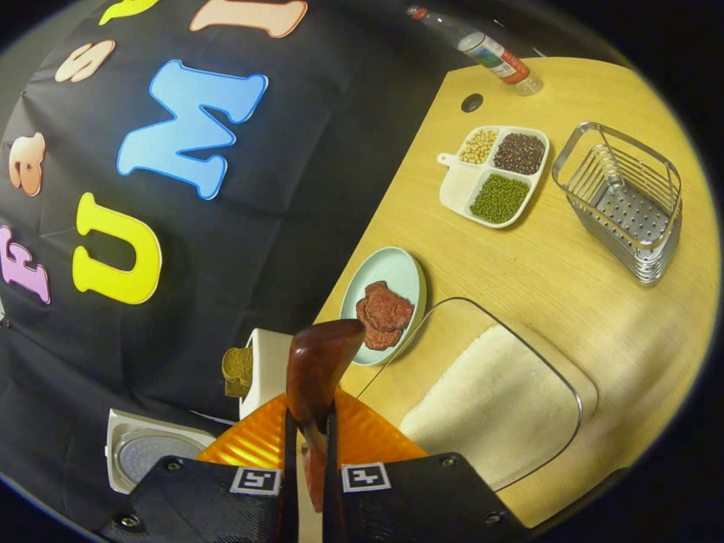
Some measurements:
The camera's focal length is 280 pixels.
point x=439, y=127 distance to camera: 18.2 inches
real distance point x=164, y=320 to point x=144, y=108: 25.7 inches
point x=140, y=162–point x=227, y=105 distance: 9.8 inches
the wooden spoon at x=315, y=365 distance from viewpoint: 3.7 inches
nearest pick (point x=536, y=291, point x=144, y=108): point x=536, y=291
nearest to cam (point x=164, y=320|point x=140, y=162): point x=140, y=162
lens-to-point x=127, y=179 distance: 17.1 inches
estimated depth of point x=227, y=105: 16.8 inches
